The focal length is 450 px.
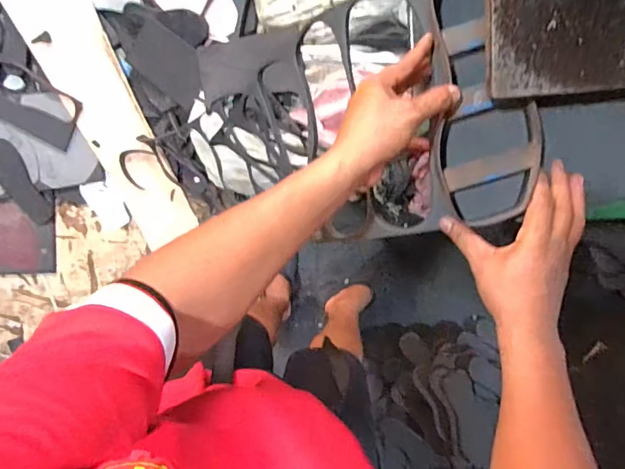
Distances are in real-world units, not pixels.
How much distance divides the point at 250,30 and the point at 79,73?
46.9cm

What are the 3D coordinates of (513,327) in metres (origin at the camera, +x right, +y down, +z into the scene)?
(0.182, 0.085, 0.438)

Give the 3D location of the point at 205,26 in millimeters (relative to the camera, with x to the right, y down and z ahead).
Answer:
(-259, -497, 1046)

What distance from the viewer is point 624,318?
4.462 feet

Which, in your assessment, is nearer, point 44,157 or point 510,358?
point 510,358

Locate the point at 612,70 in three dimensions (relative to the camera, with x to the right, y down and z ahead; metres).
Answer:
(0.256, -0.143, 0.414)

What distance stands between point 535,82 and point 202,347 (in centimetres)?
36.6

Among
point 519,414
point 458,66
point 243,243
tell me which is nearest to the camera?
point 243,243

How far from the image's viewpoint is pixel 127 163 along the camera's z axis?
119.3cm

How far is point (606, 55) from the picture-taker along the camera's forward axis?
1.352 ft

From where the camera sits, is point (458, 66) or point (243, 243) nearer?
point (243, 243)

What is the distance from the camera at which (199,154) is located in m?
1.15

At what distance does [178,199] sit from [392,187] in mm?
595

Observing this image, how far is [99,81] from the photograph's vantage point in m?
1.13

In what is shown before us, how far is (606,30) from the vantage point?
16.06 inches

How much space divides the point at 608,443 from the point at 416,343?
651 millimetres

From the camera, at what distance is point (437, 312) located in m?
1.29

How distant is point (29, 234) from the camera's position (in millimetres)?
1257

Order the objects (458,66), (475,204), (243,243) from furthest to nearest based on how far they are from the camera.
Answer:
(475,204) → (458,66) → (243,243)

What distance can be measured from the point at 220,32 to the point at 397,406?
1.09m

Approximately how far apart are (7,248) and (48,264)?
4.84 inches

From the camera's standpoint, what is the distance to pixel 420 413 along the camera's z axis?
126.7cm

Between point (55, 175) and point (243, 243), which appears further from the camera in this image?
point (55, 175)
